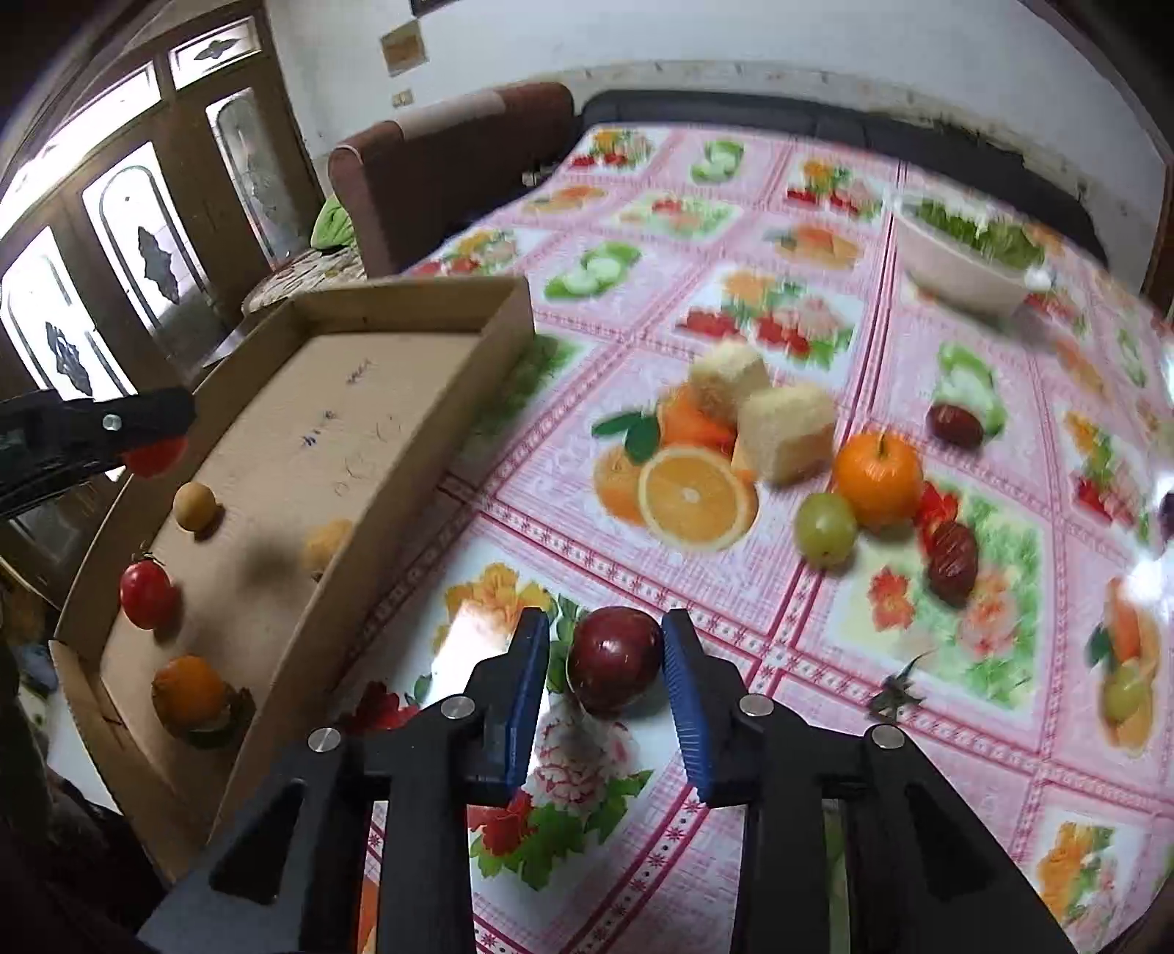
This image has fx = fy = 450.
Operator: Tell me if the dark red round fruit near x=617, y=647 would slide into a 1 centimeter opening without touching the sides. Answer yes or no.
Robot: No
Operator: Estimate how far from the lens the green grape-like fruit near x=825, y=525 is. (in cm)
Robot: 13.4 centimeters
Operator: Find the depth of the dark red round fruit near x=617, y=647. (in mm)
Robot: 111 millimeters
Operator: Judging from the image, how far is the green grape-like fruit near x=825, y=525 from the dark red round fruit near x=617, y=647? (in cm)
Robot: 7.9 centimeters
